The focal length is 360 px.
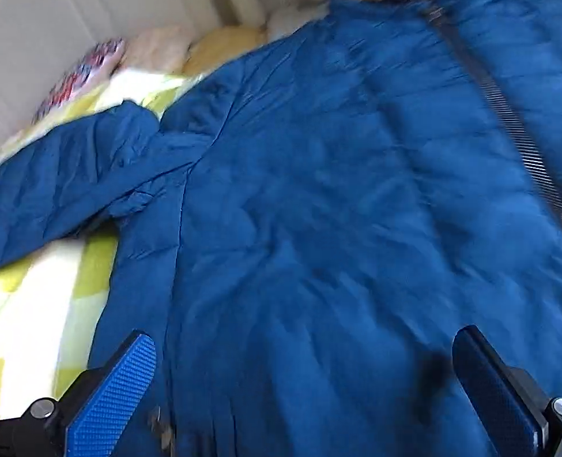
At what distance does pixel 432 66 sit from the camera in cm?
22.3

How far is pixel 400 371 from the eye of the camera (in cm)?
11.8

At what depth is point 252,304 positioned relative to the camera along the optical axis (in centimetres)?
16.4

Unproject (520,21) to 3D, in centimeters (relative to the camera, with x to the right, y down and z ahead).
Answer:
(19.8, -17.7, 21.0)

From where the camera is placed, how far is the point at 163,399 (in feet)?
0.474

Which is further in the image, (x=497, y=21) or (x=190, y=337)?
(x=497, y=21)

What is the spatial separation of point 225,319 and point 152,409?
0.187 ft

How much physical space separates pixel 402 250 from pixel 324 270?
0.037m

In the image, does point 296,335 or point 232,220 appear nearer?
point 296,335

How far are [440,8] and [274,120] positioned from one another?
0.643 feet

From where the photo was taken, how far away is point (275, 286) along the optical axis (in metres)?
0.168

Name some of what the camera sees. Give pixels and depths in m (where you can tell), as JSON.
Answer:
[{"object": "white headboard", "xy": [14, 14]}, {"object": "yellow-and-white checked bedcover", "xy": [14, 314], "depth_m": 0.203}, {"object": "closed zip", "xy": [550, 199], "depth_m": 0.138}]

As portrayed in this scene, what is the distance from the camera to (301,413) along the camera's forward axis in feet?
0.396

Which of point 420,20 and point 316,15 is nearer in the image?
point 420,20

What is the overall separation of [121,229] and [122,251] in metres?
0.023

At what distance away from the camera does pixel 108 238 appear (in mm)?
248

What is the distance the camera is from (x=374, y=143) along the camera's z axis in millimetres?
201

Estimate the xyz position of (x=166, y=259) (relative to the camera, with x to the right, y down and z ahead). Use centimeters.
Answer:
(-6.7, 1.8, 19.9)
